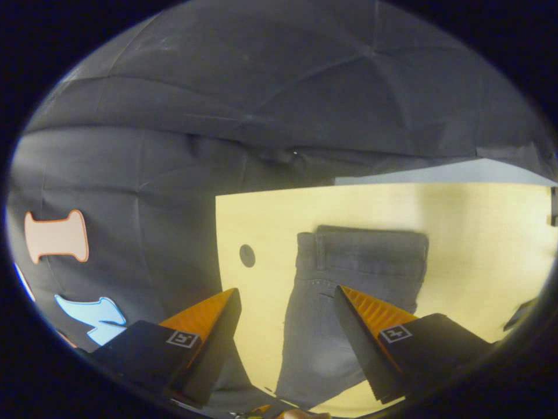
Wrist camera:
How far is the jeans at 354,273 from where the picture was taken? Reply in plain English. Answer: From the viewpoint of this photo, the jeans at 354,273 is 21.3 cm away.
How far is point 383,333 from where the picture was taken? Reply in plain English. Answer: From the viewpoint of this photo, point 383,333 is 5.9 cm away.
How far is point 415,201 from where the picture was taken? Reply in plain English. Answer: From the viewpoint of this photo, point 415,201 is 19.0 cm away.
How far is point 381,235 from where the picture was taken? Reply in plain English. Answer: From the viewpoint of this photo, point 381,235 is 19.3 cm away.
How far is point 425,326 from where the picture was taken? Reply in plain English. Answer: From the viewpoint of this photo, point 425,326 is 5.4 cm away.
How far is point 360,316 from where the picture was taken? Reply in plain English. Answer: From the viewpoint of this photo, point 360,316 is 8.6 cm away.
